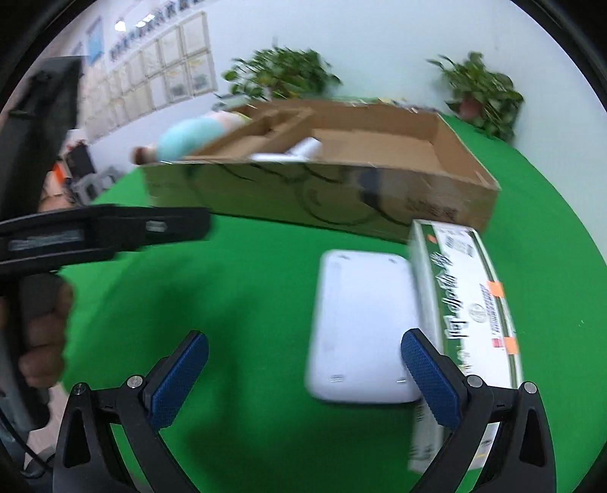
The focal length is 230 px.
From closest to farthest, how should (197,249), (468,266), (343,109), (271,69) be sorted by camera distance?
(468,266) < (197,249) < (343,109) < (271,69)

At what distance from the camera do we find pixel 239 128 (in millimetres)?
293

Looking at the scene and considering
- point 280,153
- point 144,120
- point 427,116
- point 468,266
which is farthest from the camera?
point 144,120

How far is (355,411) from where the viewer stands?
117mm

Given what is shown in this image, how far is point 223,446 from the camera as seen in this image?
10.3cm

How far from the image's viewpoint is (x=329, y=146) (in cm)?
37.6

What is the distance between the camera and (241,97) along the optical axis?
0.534m

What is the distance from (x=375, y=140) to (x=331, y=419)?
44.0 cm

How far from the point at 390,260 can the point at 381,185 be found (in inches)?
2.57

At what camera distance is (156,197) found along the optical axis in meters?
0.277

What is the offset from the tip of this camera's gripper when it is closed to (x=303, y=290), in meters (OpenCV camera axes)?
(-0.001, -0.016, 0.053)

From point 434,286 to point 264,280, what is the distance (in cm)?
13.1

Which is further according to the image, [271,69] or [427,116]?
[271,69]

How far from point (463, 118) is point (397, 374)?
118.1 centimetres

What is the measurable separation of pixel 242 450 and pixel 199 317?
0.107 metres

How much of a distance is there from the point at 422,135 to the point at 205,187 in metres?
0.429

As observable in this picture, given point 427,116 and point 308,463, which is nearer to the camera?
point 308,463

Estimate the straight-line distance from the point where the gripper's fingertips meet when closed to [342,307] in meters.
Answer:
0.027

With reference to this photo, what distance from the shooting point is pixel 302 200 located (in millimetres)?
218

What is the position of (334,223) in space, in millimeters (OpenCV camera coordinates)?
(30, -39, 226)

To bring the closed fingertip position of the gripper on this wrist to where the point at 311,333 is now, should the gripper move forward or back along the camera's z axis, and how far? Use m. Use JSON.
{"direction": "forward", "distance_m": 0.027}

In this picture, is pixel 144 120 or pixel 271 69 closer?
pixel 271 69

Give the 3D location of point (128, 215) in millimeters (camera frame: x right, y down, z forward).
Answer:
(-73, -20, 75)

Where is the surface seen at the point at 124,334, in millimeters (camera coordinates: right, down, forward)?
(-162, 64, 157)

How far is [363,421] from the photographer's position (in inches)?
4.41

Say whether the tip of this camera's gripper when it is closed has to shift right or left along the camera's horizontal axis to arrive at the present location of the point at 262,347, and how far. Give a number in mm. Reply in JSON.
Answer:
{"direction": "left", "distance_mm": 29}

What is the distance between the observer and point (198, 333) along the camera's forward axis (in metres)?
0.098
